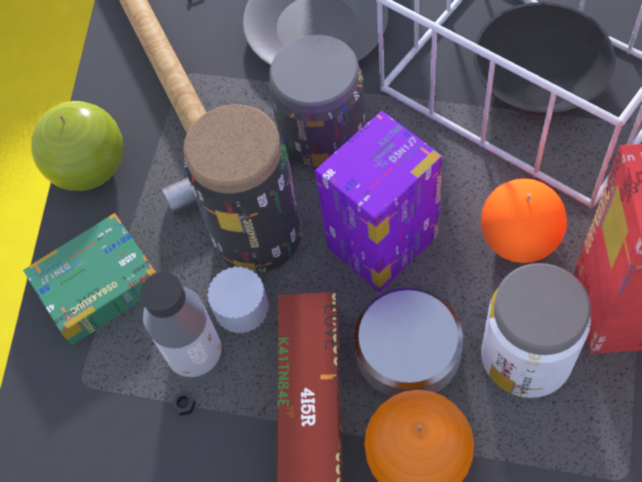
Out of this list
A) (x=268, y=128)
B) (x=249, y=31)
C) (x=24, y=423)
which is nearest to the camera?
(x=268, y=128)

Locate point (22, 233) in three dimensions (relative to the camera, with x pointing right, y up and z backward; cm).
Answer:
(-61.5, 1.6, -191.5)

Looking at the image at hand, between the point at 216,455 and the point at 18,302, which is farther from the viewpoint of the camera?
the point at 18,302

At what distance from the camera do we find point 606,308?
26.59 inches

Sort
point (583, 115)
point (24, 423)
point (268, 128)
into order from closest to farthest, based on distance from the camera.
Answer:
point (268, 128) < point (24, 423) < point (583, 115)

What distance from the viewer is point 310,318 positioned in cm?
73.1

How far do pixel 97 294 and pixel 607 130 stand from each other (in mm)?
472

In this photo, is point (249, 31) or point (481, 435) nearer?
point (481, 435)

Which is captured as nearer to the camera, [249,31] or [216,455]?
[216,455]

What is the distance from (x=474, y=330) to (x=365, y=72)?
28.2 cm

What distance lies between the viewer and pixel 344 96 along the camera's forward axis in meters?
0.767

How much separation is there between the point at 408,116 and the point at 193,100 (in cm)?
20.0

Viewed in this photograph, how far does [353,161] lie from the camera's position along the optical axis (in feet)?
2.275

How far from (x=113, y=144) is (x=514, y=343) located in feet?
1.282

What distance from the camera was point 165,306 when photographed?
2.125ft

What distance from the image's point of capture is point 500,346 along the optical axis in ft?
2.193

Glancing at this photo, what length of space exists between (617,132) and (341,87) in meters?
0.221

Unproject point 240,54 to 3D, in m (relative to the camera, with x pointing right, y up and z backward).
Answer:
(-0.079, 0.184, -0.914)

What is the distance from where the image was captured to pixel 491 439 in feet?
2.348

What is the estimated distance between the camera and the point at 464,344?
754 mm

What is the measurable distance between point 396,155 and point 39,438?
36.3cm

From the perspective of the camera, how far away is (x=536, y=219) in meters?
0.733

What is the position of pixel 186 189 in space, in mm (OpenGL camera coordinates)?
(-118, 45, -814)
